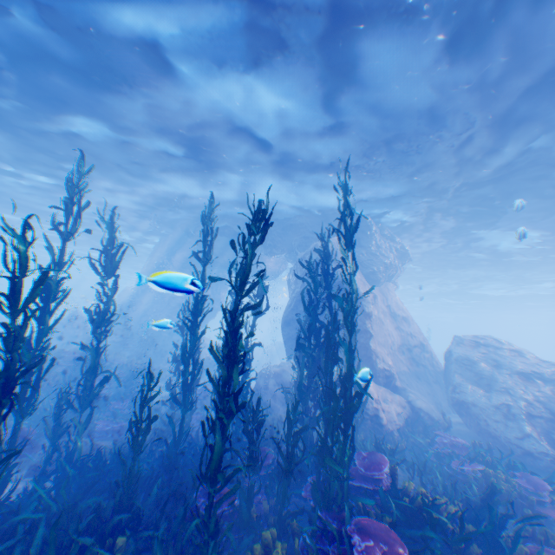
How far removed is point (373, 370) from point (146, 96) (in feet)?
47.7

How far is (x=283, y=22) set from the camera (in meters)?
7.48

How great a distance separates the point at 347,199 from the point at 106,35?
28.7 ft

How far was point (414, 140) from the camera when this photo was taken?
11.3 m

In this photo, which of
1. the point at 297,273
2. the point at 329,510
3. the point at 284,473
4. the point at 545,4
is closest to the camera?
the point at 329,510

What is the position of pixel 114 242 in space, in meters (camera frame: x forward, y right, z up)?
(8.73, -5.14, 1.10)

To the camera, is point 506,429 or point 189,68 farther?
point 506,429

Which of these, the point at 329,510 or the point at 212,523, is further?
the point at 329,510

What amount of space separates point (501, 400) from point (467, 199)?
10170mm

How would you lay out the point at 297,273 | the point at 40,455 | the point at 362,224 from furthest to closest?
1. the point at 362,224
2. the point at 297,273
3. the point at 40,455

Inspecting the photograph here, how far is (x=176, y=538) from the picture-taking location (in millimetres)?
5148

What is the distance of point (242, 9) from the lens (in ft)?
23.9

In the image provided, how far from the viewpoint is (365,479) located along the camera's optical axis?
6.18 m

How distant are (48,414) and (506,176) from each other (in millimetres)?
22158

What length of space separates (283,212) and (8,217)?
25584 mm

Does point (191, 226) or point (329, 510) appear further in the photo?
point (191, 226)

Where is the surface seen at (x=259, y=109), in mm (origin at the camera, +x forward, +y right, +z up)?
(10477, -671, 6335)

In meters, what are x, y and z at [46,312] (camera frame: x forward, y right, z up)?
(6.33, -5.27, -0.80)

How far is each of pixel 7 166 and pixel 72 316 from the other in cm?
1450

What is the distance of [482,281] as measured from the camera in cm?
3178

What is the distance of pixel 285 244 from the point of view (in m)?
19.4

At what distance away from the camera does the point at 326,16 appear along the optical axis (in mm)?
7270

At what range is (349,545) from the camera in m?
4.39
